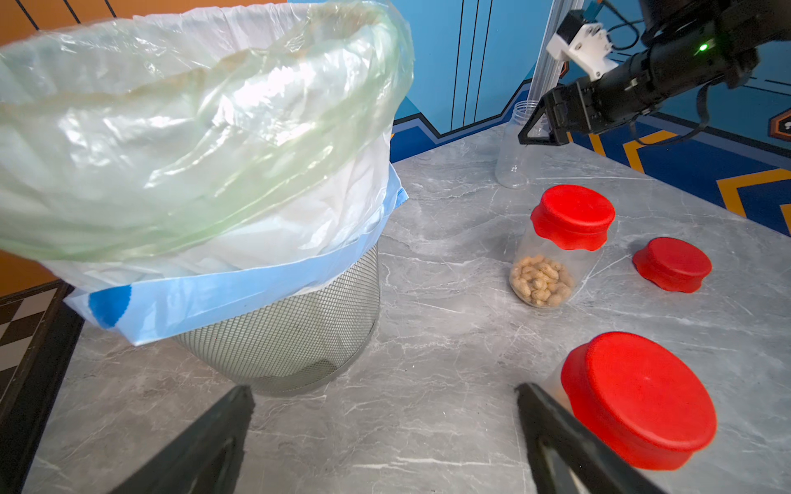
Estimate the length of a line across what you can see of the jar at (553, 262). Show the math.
Physical size: about 14.0 cm
Edge pixels: (535, 306), (585, 187)
Apparent size = sqrt((585 - 535)^2 + (306 - 187)^2) = 129 px
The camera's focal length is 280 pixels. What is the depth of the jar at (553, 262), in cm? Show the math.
Depth = focal length * physical size / apparent size = 280 * 14.0 / 129 = 30.4 cm
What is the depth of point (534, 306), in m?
0.352
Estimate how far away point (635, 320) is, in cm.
33.3
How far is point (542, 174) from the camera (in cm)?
55.3
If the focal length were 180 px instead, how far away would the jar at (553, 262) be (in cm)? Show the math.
Depth = focal length * physical size / apparent size = 180 * 14.0 / 129 = 19.5 cm
